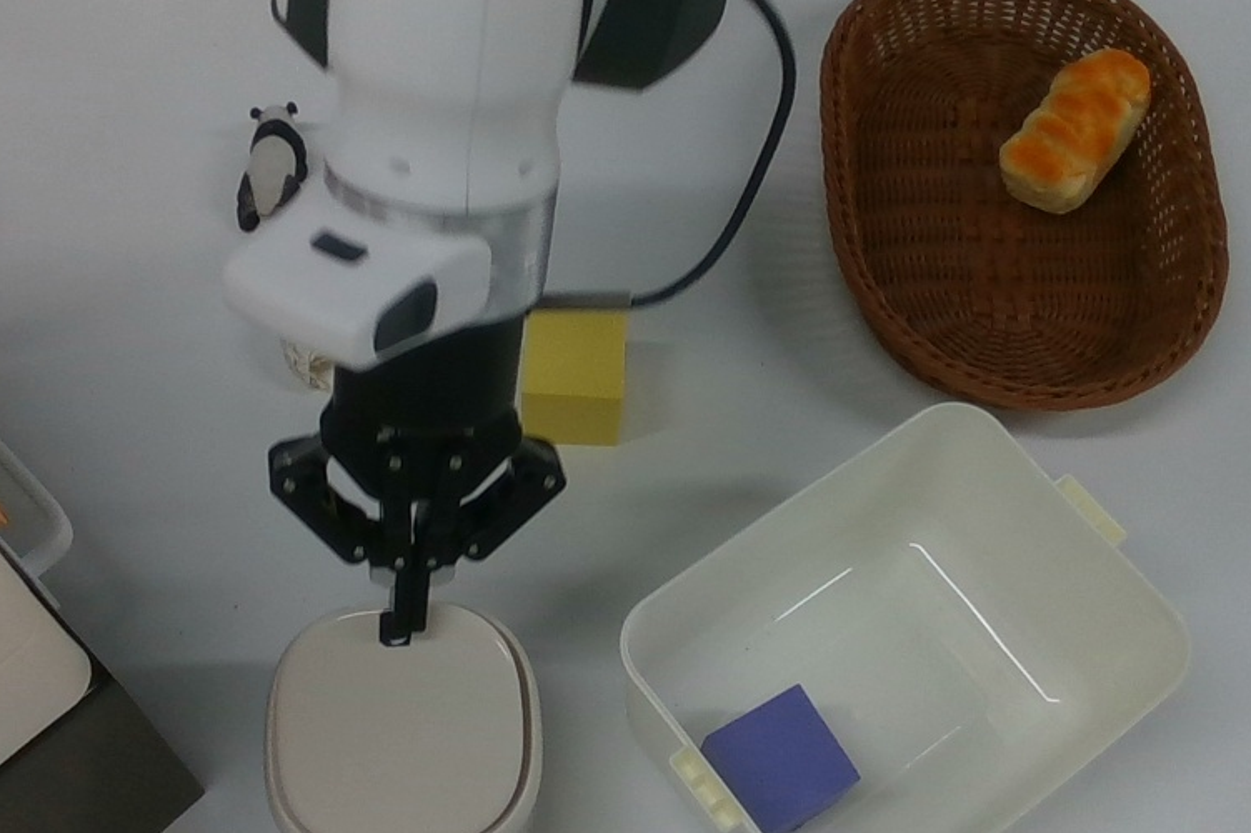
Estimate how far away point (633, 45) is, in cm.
59.0
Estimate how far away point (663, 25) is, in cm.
58.5
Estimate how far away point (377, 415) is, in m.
0.58
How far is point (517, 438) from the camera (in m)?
0.62
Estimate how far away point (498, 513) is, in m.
0.64
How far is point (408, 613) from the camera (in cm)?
67.4
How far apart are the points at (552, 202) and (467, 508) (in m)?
0.17
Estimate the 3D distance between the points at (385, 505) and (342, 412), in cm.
4.6
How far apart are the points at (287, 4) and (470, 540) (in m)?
0.23
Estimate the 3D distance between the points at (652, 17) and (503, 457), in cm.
18.7
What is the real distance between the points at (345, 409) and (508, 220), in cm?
11.7
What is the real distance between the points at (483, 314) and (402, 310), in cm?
4.5
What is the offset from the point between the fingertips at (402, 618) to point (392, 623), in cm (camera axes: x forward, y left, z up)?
-1.4, 0.3, -0.1
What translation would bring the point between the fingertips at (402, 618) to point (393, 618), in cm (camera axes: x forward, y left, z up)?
-1.6, 0.2, 0.1
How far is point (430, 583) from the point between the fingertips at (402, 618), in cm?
3.0
